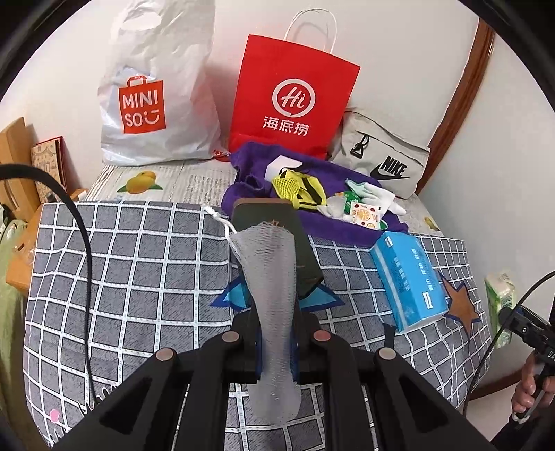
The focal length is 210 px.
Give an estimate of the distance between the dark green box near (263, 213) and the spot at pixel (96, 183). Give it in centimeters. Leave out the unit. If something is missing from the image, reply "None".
33.7
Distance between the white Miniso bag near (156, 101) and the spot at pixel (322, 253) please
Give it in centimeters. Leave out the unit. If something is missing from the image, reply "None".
35.5
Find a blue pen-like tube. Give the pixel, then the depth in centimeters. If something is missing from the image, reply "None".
None
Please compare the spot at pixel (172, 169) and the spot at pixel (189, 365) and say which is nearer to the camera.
spot at pixel (189, 365)
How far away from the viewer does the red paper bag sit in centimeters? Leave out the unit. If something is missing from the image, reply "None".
35.3
